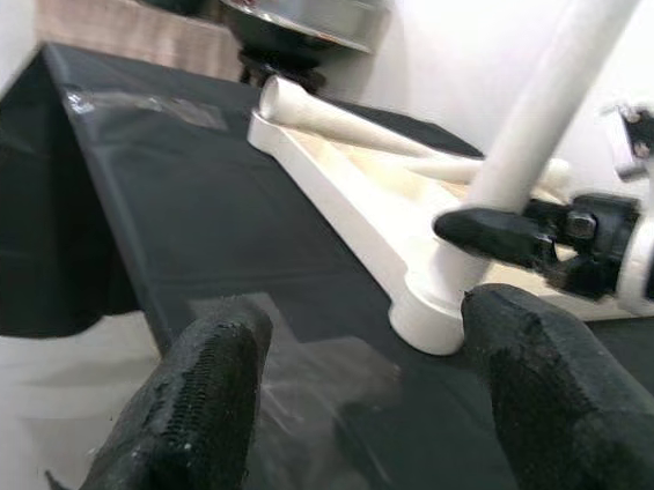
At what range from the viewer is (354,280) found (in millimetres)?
370

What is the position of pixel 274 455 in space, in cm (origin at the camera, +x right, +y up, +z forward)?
(-2.4, -9.7, 21.5)

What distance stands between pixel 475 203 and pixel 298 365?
0.481 ft

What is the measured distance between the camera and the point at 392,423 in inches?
9.88

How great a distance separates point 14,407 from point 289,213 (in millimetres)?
795

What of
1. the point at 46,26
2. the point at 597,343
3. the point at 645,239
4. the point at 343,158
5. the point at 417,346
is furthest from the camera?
the point at 46,26

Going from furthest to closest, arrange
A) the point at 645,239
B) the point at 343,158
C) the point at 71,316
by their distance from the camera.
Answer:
the point at 71,316 > the point at 343,158 > the point at 645,239

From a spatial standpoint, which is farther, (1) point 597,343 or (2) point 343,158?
(2) point 343,158

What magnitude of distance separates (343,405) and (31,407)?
897 mm

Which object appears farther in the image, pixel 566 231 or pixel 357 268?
pixel 357 268

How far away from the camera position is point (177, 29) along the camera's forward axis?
133.7 centimetres

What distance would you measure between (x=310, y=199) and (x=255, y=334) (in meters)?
0.395

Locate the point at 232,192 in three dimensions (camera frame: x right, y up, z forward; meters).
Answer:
(-0.087, 0.048, 0.435)

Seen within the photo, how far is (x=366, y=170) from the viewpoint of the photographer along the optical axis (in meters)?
0.549

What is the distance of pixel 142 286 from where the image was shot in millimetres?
297

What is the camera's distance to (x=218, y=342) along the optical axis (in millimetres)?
79

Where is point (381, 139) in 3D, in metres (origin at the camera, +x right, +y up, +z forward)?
(0.067, 0.130, 0.577)

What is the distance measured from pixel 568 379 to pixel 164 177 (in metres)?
0.403

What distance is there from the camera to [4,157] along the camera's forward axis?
716 millimetres

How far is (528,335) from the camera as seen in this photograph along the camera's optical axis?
2.96 inches

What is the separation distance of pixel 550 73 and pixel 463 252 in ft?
0.375

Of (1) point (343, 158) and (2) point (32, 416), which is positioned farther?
(2) point (32, 416)

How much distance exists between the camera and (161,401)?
0.218 ft
